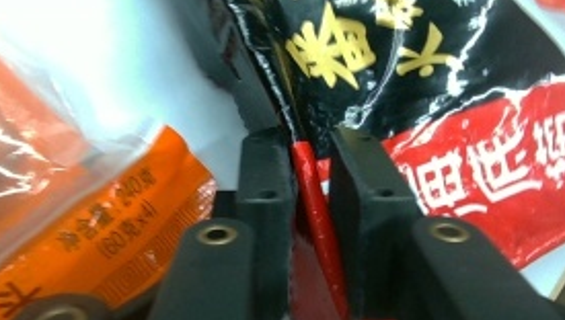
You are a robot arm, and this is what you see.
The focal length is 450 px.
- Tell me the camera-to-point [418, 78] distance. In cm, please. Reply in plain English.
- About 12.4 cm.
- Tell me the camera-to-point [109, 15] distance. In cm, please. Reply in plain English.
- About 12.2 cm.
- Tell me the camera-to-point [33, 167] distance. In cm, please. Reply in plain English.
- About 9.0 cm.
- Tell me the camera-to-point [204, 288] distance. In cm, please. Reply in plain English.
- About 6.1 cm.
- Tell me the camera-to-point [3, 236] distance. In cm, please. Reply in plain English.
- About 8.3 cm.
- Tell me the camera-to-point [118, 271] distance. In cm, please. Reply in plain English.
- About 9.5 cm.
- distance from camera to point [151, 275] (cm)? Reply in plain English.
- It's 9.9 cm away.
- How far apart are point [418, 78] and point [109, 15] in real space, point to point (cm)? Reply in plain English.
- I get 8.5 cm.
